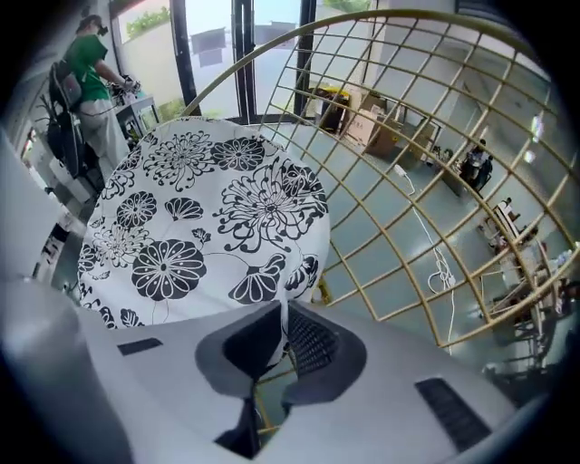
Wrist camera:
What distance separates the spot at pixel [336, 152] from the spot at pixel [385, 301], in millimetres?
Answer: 1436
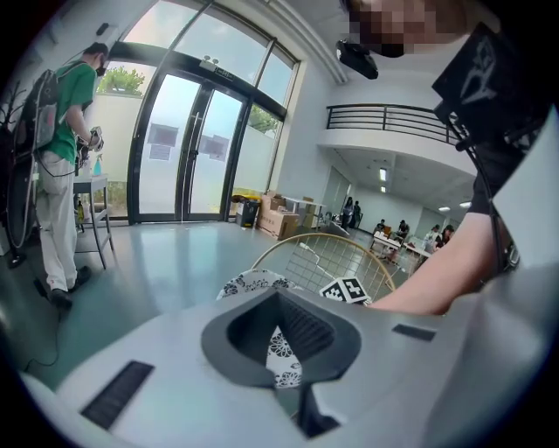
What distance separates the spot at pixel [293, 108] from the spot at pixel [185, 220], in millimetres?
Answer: 3168
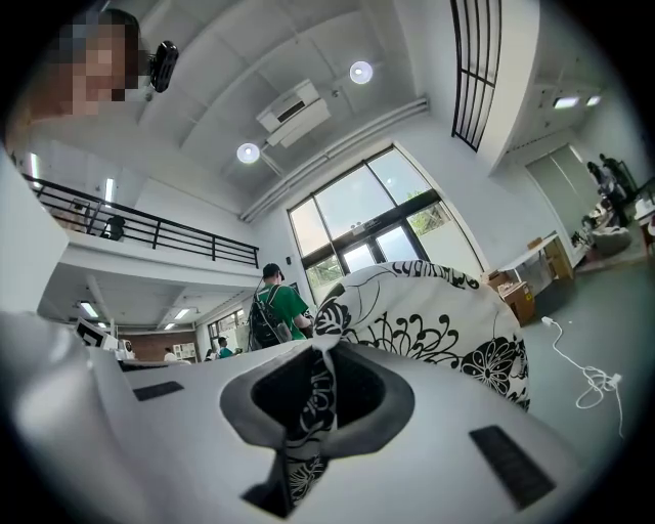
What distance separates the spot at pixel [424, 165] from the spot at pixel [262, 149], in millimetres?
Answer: 3707
